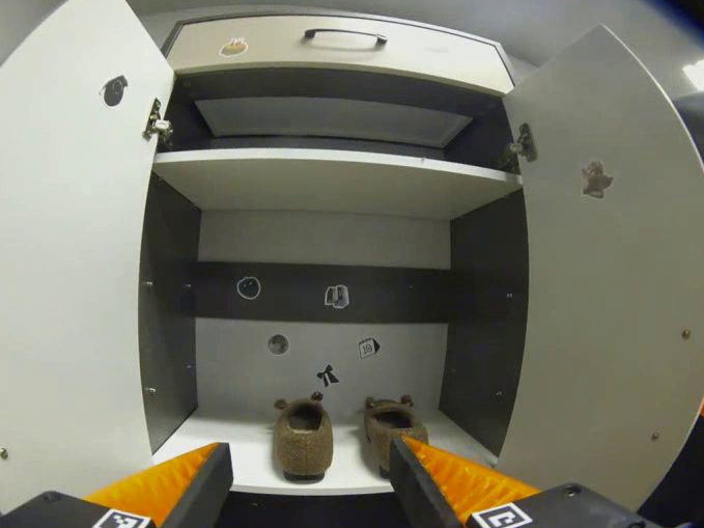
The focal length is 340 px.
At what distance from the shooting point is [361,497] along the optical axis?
19.84 inches

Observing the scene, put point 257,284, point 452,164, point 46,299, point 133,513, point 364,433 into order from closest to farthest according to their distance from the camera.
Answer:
point 133,513 < point 46,299 < point 452,164 < point 364,433 < point 257,284

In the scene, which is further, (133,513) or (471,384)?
(471,384)

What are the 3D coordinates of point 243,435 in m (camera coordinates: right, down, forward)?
(-0.171, 0.317, 0.453)

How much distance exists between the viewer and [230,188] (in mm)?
470

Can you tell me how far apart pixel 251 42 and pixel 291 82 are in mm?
96

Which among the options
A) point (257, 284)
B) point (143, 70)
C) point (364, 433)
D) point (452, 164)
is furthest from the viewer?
point (257, 284)

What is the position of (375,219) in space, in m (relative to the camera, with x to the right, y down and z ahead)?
(0.048, -0.100, 0.647)

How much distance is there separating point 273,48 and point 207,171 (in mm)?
224

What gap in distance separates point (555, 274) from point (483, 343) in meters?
0.208

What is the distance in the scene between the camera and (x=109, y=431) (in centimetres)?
21.7

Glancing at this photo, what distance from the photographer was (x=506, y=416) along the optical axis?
38.4 cm

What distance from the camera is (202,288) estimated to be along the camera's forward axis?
0.574 metres

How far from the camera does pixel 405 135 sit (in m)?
0.612

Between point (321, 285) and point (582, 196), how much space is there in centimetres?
46.7

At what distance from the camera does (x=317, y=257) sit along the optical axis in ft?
2.030

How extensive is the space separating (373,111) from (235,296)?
0.454 meters

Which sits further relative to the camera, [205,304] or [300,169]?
[205,304]

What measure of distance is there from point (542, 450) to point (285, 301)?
50.3cm

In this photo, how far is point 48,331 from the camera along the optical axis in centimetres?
15.8

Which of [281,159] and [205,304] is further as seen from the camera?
[205,304]

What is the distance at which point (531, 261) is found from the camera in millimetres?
381

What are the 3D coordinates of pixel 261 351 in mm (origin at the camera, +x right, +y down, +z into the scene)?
(-166, 184, 582)
